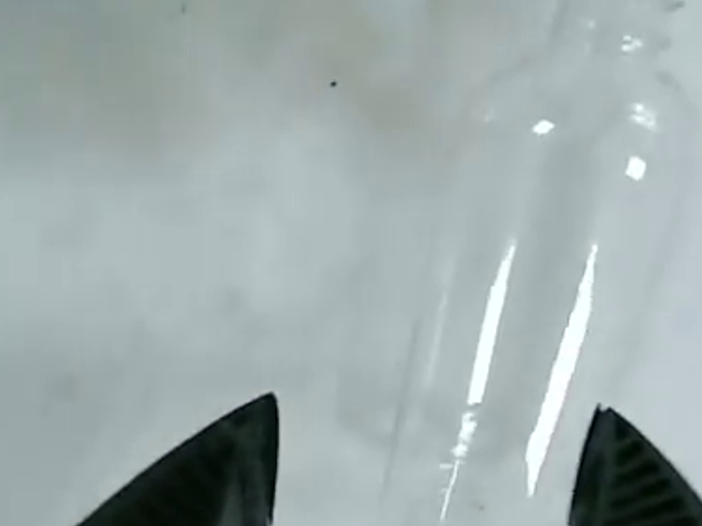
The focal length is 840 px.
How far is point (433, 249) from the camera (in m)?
0.17
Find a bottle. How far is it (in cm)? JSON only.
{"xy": [570, 163], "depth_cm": 16.9}
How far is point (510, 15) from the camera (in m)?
0.16
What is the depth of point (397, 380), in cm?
18.4
